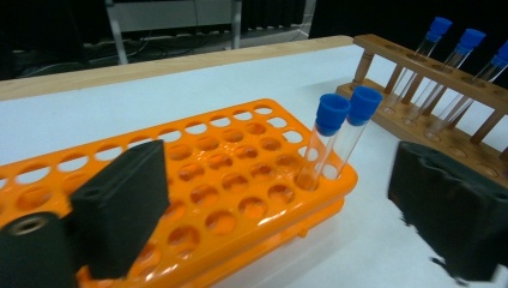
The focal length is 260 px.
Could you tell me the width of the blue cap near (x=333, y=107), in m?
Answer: approximately 0.014 meters
